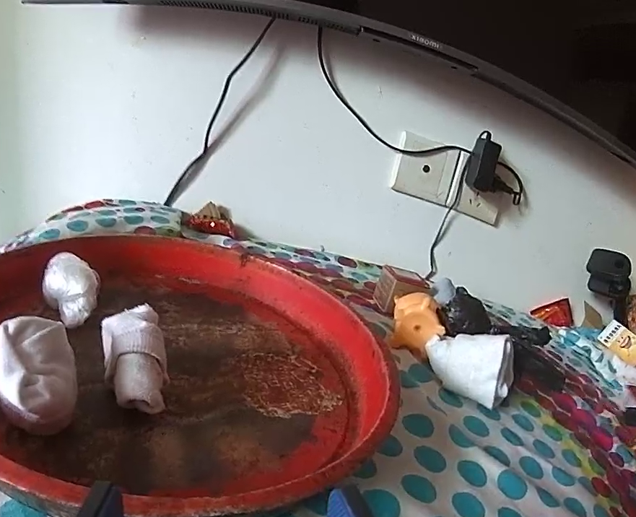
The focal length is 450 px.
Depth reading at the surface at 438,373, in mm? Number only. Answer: 372
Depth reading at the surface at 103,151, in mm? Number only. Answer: 579
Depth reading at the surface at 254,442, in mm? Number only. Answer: 240
